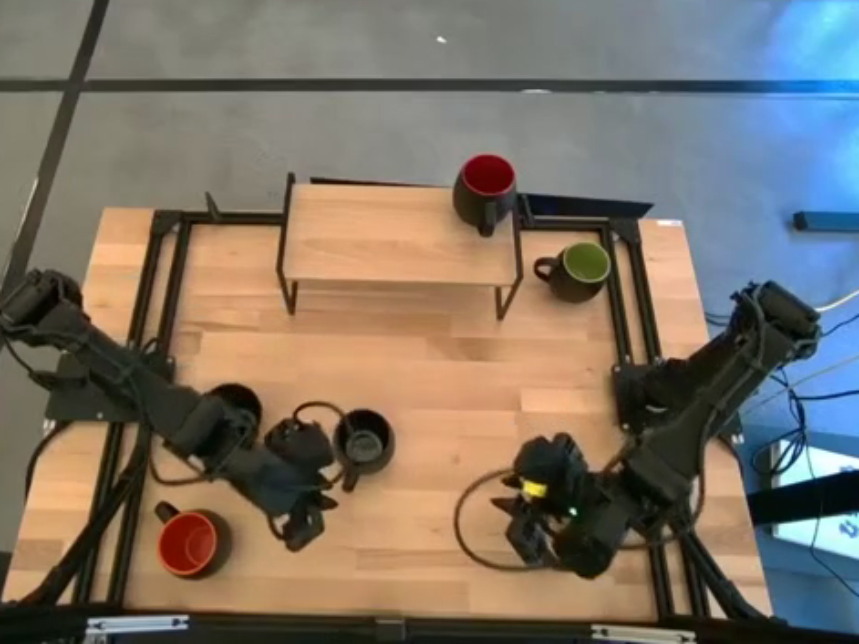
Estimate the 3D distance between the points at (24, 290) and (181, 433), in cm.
25.5
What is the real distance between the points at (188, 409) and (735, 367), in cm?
60.2
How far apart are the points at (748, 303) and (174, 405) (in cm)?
66.8
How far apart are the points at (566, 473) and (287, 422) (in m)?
0.38
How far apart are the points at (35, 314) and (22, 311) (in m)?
0.01
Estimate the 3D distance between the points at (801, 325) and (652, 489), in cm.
26.5
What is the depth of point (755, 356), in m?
0.63
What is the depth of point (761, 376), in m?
0.62
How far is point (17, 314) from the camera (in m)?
0.67
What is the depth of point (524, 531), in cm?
70.7
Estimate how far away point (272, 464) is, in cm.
62.6
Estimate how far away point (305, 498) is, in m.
0.73
